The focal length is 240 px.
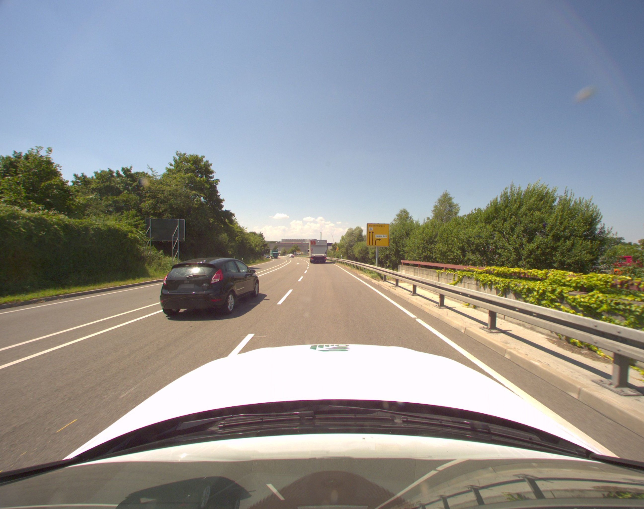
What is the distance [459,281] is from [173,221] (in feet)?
68.6

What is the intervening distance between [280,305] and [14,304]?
27.2 feet

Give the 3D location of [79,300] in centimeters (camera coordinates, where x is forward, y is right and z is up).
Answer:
(846, -867, -164)

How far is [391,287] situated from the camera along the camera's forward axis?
1046 centimetres

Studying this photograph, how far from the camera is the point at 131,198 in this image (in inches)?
860

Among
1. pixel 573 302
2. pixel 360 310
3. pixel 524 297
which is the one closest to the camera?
pixel 573 302

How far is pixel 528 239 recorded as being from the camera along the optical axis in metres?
14.5

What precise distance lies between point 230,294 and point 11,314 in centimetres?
601

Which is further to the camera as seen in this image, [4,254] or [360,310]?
[4,254]

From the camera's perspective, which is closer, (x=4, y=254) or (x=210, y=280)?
(x=210, y=280)

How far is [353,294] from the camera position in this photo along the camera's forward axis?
29.0 feet

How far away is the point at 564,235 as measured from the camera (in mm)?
13754

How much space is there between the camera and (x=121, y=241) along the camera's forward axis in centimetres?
1426

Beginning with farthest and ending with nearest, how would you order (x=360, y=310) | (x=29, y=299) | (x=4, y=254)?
(x=4, y=254) → (x=29, y=299) → (x=360, y=310)

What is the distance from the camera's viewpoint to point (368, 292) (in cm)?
926

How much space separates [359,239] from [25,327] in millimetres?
65415

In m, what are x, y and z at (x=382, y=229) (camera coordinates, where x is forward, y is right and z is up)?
(21.14, 4.88, 2.08)

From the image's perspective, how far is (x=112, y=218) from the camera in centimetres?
1883

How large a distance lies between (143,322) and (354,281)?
9703 mm

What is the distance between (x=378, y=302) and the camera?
7.36 m

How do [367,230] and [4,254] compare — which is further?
[367,230]

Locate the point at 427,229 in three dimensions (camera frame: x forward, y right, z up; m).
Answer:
(28.86, 12.10, 2.84)

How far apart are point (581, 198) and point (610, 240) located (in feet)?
9.57
